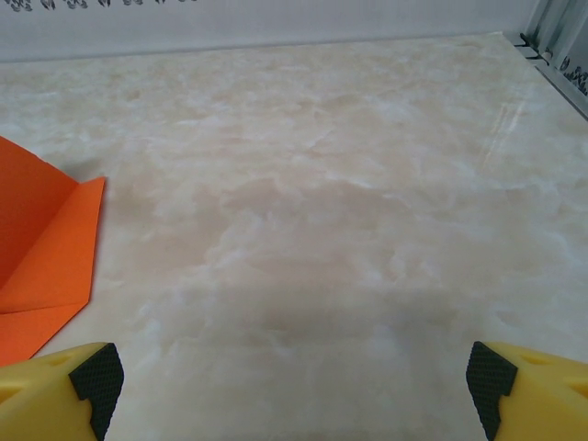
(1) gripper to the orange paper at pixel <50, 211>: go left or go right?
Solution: left
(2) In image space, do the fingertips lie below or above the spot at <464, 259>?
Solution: below
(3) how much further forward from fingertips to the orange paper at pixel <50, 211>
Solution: 14.1 cm
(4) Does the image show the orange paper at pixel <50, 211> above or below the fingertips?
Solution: above
